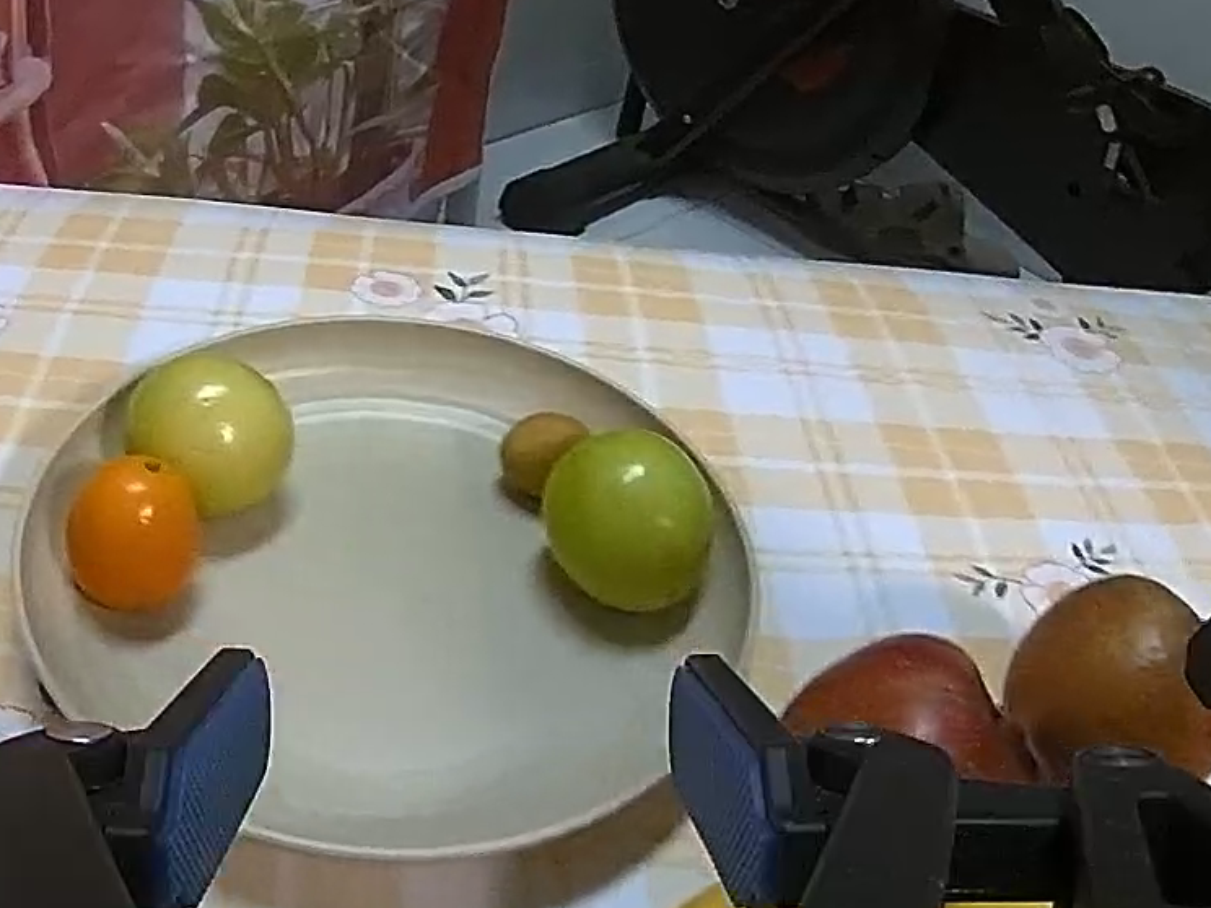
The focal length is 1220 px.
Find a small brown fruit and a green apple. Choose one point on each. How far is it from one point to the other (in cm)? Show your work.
Small brown fruit: pixel (541, 454), depth ~ 35.6 cm
Green apple: pixel (630, 516), depth ~ 31.7 cm
Offset in the image plane ~ 2.6 cm
Depth offset = 35.6 - 31.7 = 3.9 cm
Straight-line distance = sqrt(offset in the image plane**2 + depth offset**2) = sqrt(2.6**2 + 3.9**2) = 4.7 cm
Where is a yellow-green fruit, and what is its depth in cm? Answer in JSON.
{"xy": [210, 430], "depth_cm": 32.5}
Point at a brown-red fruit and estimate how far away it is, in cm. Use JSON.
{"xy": [1119, 674], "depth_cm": 26.7}
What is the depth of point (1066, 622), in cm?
28.6
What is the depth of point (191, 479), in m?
0.32
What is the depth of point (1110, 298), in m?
0.53
